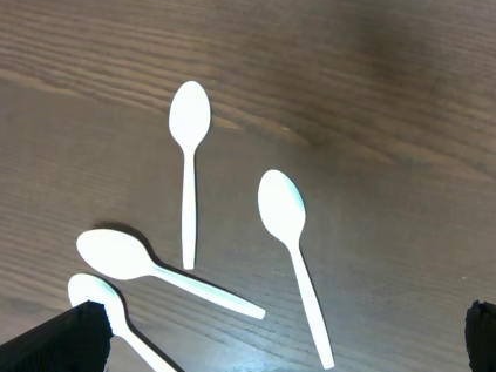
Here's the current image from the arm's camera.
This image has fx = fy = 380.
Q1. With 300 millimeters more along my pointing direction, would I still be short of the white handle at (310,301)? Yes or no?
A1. No.

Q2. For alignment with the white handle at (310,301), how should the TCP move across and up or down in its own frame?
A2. Right: 23 millimeters, down: 150 millimeters.

